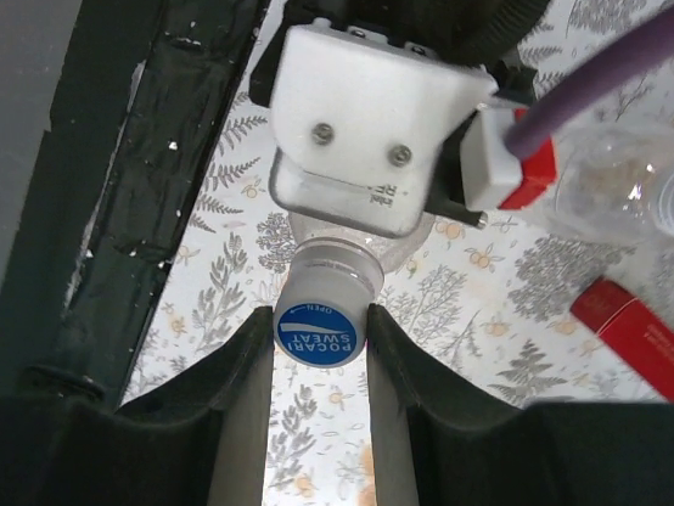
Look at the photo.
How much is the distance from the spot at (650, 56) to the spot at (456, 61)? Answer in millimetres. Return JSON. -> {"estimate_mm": 73}
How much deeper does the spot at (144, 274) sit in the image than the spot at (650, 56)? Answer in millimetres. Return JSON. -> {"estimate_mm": 316}
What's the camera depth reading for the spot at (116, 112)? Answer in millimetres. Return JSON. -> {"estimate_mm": 357}
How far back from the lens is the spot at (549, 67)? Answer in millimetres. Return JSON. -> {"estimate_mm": 360}
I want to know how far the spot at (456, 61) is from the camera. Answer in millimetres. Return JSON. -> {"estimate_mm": 137}
